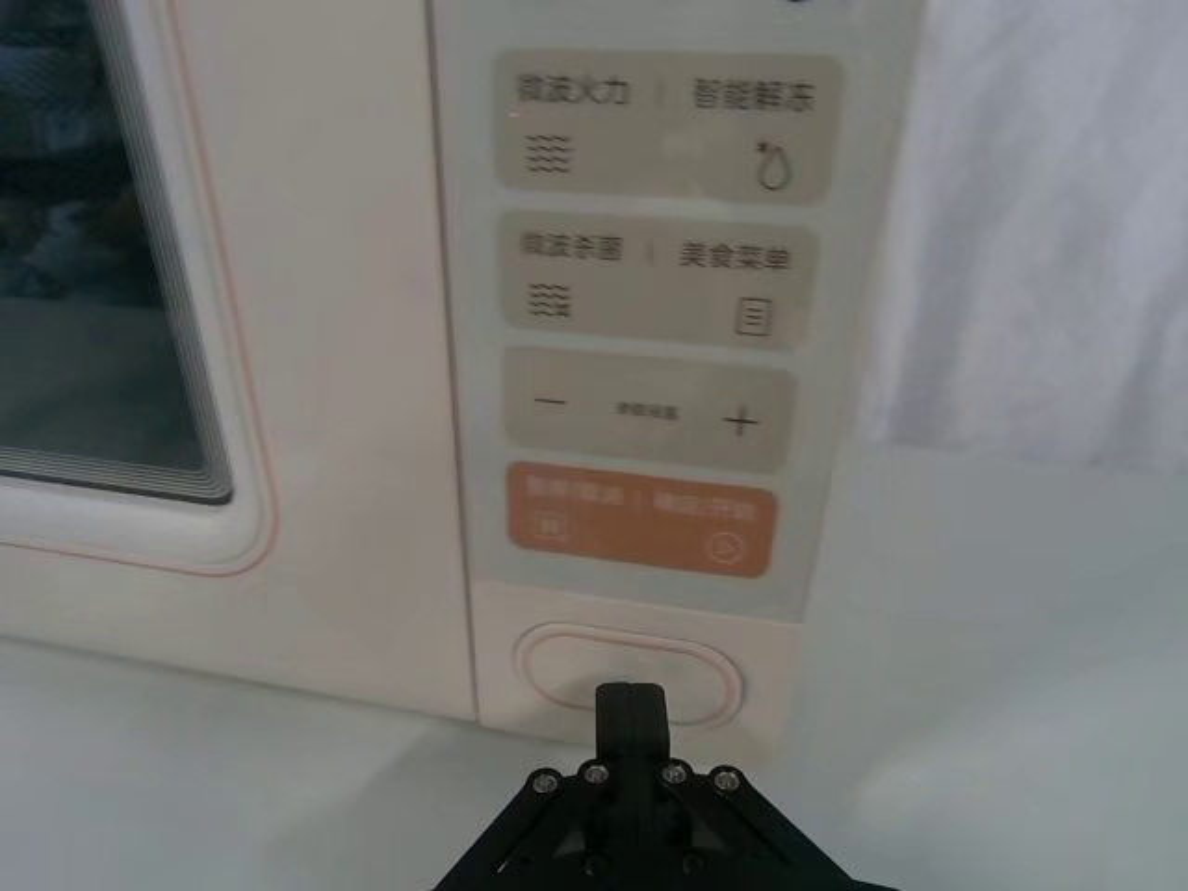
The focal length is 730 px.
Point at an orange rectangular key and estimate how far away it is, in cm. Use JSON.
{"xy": [641, 520], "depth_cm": 16.1}
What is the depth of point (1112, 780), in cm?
21.2
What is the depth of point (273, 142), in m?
0.139
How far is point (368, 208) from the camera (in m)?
0.141
